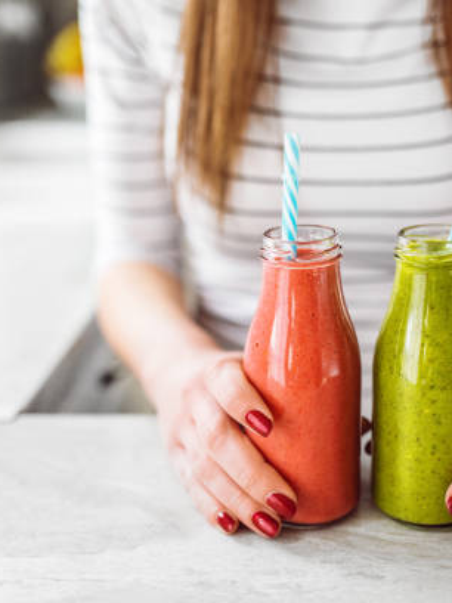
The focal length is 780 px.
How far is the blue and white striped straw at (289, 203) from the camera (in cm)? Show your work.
Endpoints: (291, 133), (288, 256)
Physical size ≈ 7.3 cm
Size in pixels = √((291 − 288)² + (256 − 133)²) = 123 px
Depth = focal length × physical size ÷ size in pixels = 780 × 7.3 ÷ 123 = 46.3 cm
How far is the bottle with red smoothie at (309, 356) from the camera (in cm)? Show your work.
Endpoints: (302, 224), (302, 526)
Physical size ≈ 19.2 cm
Size in pixels = 526 − 224 = 302 px
Depth = focal length × physical size ÷ size in pixels = 780 × 19.2 ÷ 302 = 49.6 cm
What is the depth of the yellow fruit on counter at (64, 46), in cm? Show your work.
Endpoints: (74, 21), (74, 76)
Physical size ≈ 17.2 cm
Size in pixels = 76 − 21 = 55 px
Depth = focal length × physical size ÷ size in pixels = 780 × 17.2 ÷ 55 = 243.9 cm
